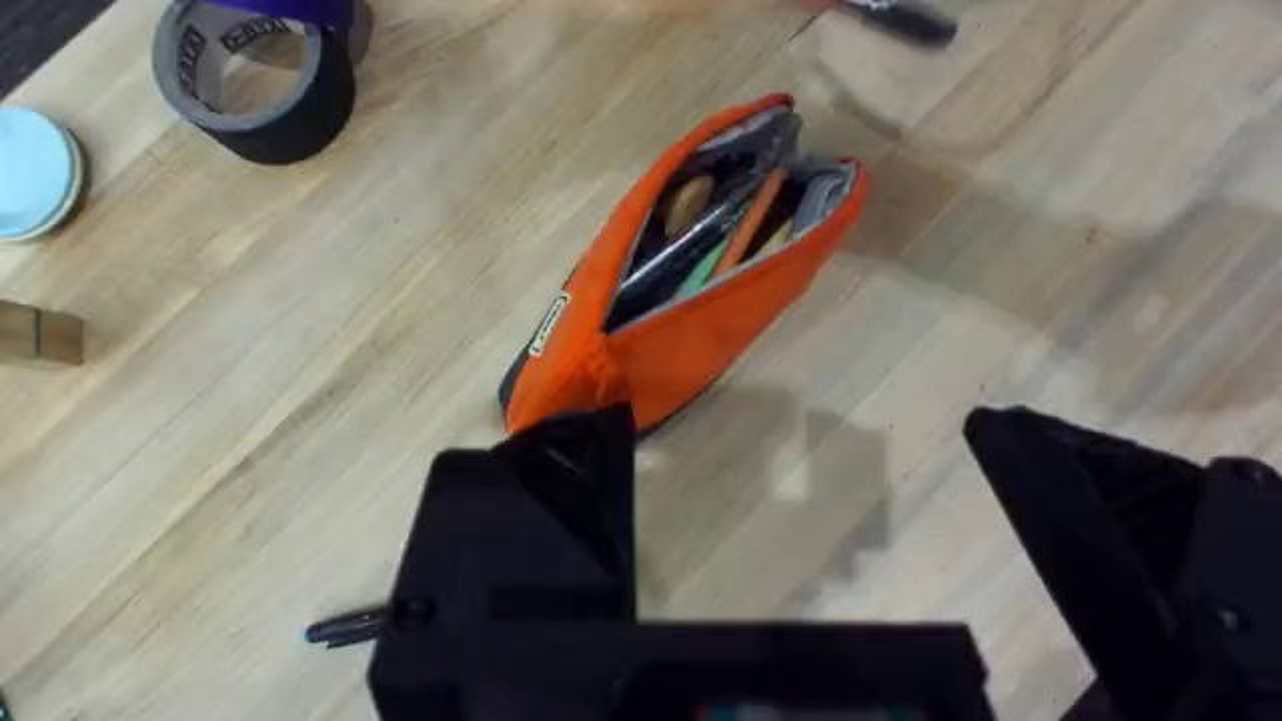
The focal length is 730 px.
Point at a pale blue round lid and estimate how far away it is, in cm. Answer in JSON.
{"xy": [37, 153], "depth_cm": 42.8}
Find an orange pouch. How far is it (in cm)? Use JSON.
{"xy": [603, 359], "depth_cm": 32.4}
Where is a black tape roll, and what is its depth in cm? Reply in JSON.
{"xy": [287, 131], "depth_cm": 40.8}
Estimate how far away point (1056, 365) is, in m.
0.422
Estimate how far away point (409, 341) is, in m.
0.427
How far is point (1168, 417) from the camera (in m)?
0.419
